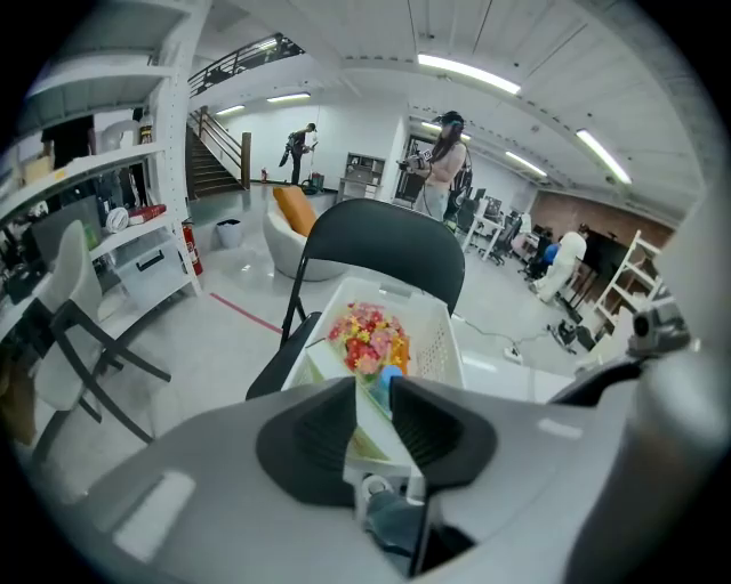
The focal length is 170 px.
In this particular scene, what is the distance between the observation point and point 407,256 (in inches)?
17.47

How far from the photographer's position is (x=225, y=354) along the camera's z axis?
0.749 m

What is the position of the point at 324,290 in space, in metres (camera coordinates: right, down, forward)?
(-0.369, -0.015, 1.367)

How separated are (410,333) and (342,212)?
38.6cm

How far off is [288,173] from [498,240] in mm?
5153

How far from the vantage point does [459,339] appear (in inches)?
48.42

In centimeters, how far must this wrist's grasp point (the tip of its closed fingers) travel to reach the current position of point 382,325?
27.5

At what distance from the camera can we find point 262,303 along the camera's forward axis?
1.093 m

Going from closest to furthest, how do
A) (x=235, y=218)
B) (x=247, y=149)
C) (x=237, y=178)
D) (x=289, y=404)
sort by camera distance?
(x=289, y=404) → (x=235, y=218) → (x=247, y=149) → (x=237, y=178)

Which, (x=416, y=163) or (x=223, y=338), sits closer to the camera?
(x=223, y=338)

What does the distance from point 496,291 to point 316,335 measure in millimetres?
2595

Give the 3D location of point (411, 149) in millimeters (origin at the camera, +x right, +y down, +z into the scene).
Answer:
(1396, -4840, 4778)

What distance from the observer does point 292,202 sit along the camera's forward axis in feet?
4.037

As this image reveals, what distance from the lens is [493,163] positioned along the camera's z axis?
380.7 cm

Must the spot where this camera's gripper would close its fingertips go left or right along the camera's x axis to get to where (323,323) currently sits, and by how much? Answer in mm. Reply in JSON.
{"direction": "left", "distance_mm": 95}

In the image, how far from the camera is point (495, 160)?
3730 millimetres

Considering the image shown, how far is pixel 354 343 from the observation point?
1.068 ft

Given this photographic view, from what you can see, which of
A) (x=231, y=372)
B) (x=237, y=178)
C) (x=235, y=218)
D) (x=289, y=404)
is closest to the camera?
(x=289, y=404)

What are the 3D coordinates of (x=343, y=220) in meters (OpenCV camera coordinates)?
(-0.075, -0.196, 0.447)

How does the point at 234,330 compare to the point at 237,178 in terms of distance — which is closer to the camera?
the point at 234,330

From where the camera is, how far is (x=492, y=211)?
8.254ft

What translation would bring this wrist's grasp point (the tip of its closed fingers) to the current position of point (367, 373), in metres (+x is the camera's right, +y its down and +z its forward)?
(-0.014, 0.096, 0.188)

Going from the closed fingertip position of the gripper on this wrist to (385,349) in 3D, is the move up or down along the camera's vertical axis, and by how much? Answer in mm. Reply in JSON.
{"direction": "down", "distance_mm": 60}

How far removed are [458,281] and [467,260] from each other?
9.365ft

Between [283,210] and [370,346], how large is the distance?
1403mm

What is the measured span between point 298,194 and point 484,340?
2.037 meters

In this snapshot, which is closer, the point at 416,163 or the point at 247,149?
the point at 416,163
